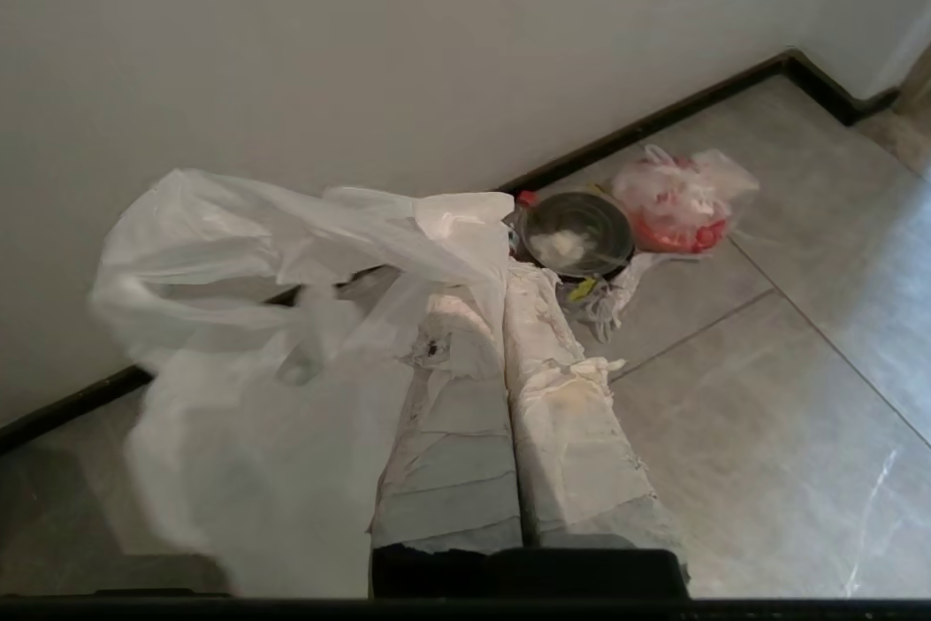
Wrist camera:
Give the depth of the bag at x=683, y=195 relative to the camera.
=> 88.1 centimetres
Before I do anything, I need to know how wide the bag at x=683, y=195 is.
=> 14.8 centimetres
